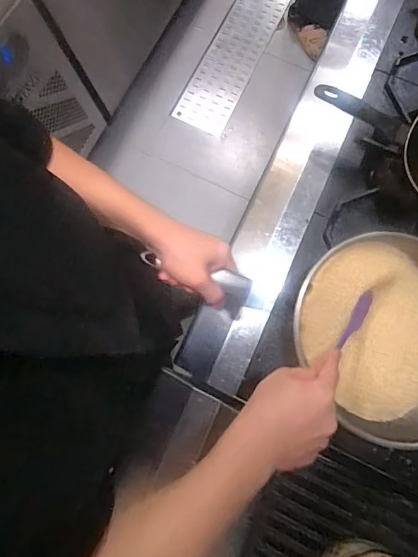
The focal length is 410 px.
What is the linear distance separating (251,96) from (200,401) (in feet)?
4.08

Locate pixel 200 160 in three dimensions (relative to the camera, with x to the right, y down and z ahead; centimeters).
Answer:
(-2.9, -44.7, 147.8)

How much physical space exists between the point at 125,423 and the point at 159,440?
50 millimetres

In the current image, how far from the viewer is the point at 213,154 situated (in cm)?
148.1

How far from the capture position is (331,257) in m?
0.57

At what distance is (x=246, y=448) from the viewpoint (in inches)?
17.50

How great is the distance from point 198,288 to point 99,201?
6.15 inches

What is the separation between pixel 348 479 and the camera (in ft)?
2.02

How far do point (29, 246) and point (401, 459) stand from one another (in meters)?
0.56

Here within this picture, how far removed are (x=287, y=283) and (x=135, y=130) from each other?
1.08 meters

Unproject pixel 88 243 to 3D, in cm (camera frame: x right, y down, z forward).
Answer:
(-14.1, -4.7, 50.2)

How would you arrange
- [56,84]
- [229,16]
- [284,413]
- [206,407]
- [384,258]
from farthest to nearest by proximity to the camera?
[229,16], [56,84], [206,407], [384,258], [284,413]

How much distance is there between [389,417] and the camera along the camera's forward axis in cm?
57.6

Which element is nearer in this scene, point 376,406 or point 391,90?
point 376,406

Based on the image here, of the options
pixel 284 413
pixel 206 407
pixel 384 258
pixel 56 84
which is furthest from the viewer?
pixel 56 84

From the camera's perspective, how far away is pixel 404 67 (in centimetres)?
64.6

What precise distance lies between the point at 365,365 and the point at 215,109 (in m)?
1.21

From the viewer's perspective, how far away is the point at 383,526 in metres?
0.60

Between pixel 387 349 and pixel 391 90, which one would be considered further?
pixel 391 90

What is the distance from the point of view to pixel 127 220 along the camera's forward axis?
1.617 feet

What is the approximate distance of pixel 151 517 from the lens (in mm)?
414

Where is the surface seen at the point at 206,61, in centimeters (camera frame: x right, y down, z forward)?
(-1.2, -87.0, 150.1)

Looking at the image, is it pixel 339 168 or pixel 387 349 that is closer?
pixel 387 349
